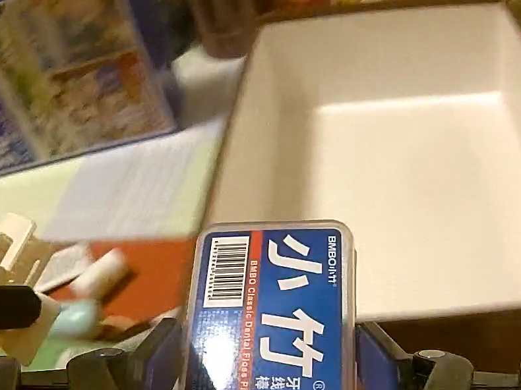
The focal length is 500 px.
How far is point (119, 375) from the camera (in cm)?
9.3
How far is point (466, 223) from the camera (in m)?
0.377
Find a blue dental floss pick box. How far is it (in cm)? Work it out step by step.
Pixel: (270, 337)
Edge pixels: (186, 344), (354, 344)
Size in pixels = 354 - 186 = 168 px
True size: about 4.5 cm
Depth = focal length * true size / size in pixels = 500 * 4.5 / 168 = 13.4 cm
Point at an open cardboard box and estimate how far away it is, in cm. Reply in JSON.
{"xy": [435, 166], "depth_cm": 42.9}
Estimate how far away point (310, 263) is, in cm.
14.1
